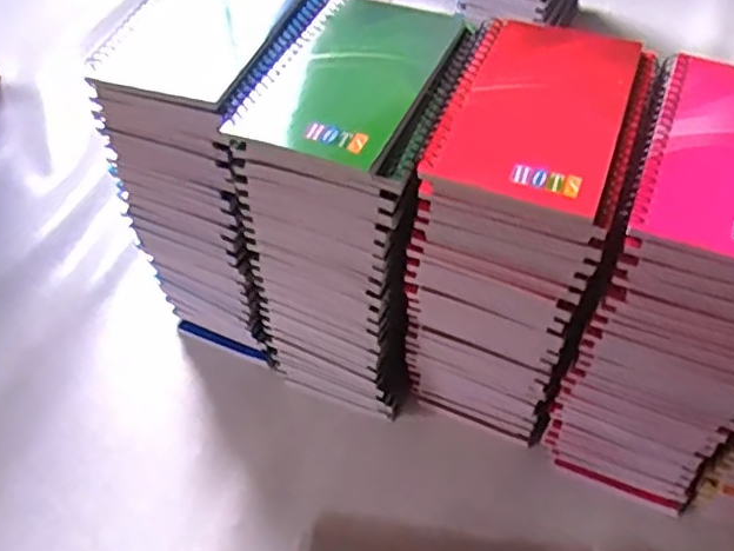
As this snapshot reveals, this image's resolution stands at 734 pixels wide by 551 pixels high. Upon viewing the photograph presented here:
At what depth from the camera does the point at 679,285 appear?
13.07 inches

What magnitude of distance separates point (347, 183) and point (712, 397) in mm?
214

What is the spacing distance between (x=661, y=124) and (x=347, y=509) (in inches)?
11.80

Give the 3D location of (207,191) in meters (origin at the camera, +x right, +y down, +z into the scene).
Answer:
(-0.092, -0.048, 0.421)

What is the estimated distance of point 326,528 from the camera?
469mm

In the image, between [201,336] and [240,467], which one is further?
[201,336]

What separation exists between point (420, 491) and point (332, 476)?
59 millimetres

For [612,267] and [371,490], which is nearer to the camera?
[612,267]

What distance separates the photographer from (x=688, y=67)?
375 mm

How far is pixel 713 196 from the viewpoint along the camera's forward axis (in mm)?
323

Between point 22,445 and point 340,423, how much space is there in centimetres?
22.2

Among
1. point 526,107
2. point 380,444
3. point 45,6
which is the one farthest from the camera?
point 45,6

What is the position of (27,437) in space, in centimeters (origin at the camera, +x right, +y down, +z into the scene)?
(-23.9, 11.4, 51.5)

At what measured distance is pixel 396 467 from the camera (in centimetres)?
49.7

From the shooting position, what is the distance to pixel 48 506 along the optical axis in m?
0.479

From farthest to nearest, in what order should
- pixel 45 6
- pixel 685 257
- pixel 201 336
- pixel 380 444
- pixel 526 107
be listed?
pixel 45 6
pixel 201 336
pixel 380 444
pixel 526 107
pixel 685 257

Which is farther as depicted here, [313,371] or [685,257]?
[313,371]

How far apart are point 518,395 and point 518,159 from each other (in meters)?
0.171

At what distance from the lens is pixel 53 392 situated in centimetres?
53.8

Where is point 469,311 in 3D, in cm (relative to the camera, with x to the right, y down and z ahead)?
(5.7, 2.0, 41.0)

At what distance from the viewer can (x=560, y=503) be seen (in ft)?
1.574

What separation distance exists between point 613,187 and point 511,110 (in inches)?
2.48

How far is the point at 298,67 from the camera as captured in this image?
1.292 ft
